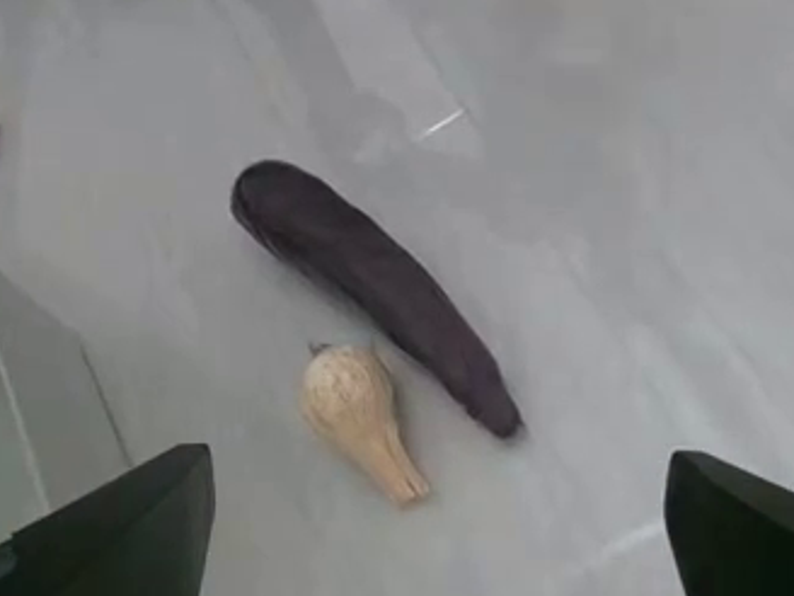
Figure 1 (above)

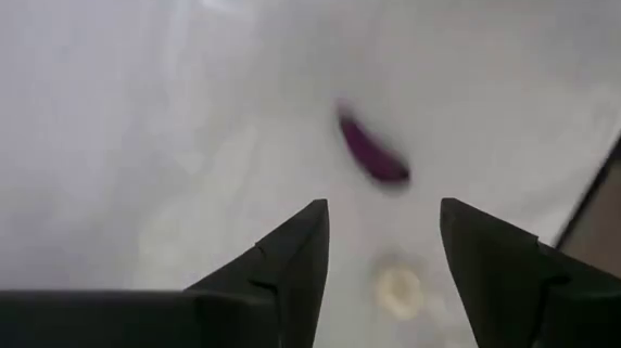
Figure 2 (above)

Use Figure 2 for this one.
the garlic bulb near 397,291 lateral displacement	1.0 in to the right.
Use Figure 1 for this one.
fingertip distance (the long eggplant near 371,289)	8.0 in.
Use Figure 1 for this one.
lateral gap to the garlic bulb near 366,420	0.5 in to the left.
